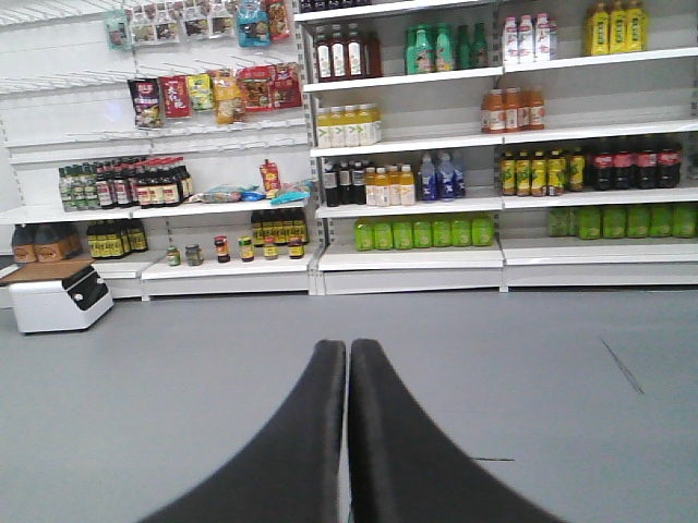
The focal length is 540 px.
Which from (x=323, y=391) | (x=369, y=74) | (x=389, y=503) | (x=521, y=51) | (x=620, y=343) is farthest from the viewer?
(x=369, y=74)

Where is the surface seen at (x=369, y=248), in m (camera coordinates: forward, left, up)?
(2.814, -0.121, -0.017)

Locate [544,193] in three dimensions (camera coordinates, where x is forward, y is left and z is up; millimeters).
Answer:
(2245, -825, 218)

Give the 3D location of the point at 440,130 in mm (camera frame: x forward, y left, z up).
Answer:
(2490, -434, 534)

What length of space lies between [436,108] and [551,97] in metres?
0.488

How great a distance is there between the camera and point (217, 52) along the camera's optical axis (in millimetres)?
2823

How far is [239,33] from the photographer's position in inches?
108.02

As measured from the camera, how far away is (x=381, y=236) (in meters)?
2.769

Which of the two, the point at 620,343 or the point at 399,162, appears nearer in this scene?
the point at 620,343

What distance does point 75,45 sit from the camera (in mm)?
2903

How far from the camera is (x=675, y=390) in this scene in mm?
1604

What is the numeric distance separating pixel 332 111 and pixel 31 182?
1.959 m

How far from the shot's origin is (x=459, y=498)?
0.209 ft

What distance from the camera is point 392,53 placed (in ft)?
7.795

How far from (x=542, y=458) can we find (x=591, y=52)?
153.4 centimetres

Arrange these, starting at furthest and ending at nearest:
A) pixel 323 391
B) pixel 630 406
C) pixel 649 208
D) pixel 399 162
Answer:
pixel 399 162, pixel 649 208, pixel 630 406, pixel 323 391

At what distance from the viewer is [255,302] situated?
2.709 metres

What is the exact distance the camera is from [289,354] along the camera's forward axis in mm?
2147

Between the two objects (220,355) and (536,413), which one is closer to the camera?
(536,413)

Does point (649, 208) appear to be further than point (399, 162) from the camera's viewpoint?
No

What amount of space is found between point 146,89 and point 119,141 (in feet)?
1.221

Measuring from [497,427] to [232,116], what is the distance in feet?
6.716

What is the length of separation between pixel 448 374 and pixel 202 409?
0.856 meters
